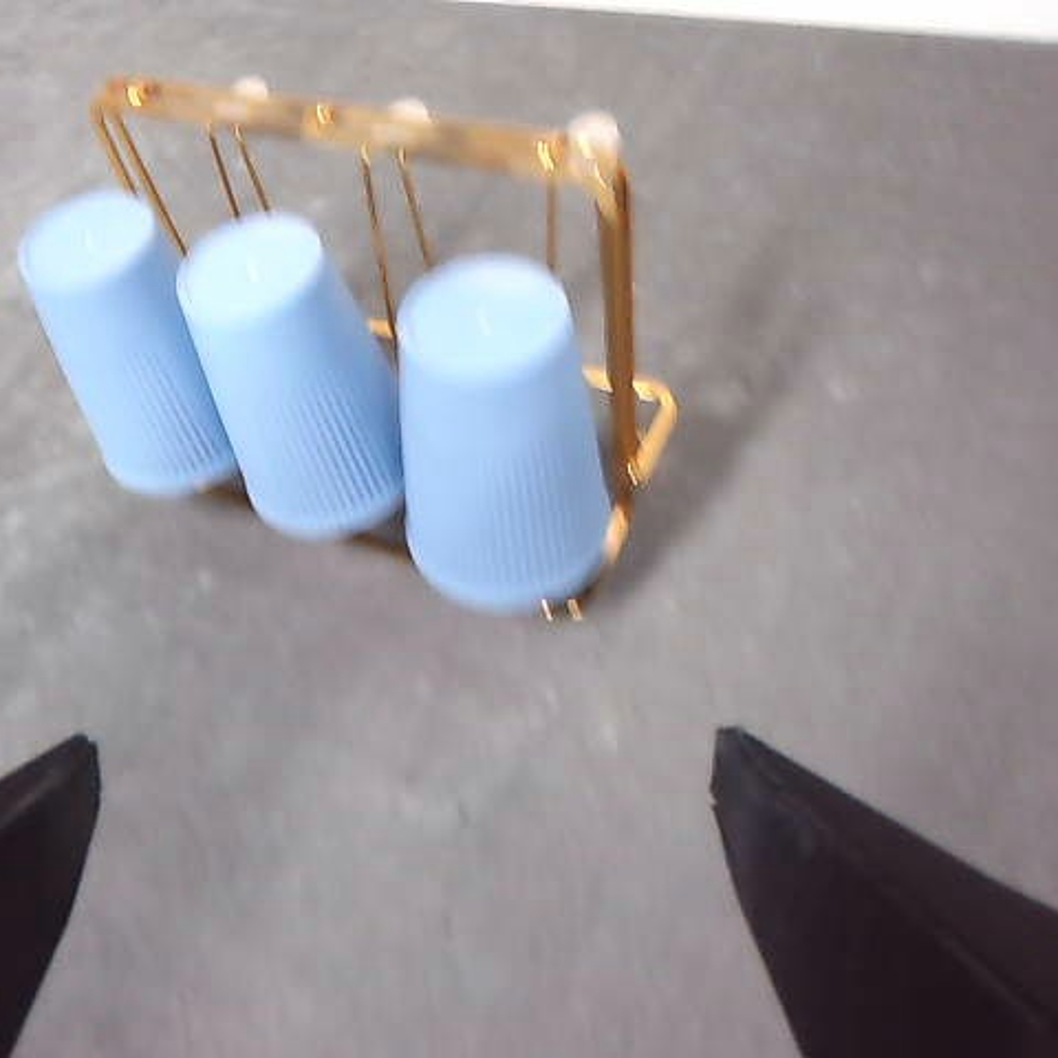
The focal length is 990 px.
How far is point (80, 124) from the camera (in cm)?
74.3
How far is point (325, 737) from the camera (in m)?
0.41
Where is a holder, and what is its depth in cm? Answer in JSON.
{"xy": [576, 155], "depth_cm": 31.8}
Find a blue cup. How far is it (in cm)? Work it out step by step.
Pixel: (95, 258)
Opposite edges: (71, 198), (193, 489)
Size in pixels = √((193 − 71)² + (489 − 198)²) = 316 px
True size ≈ 13.1 cm
Depth = focal length × true size / size in pixels = 990 × 13.1 / 316 = 41.0 cm
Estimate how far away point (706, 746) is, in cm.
37.6
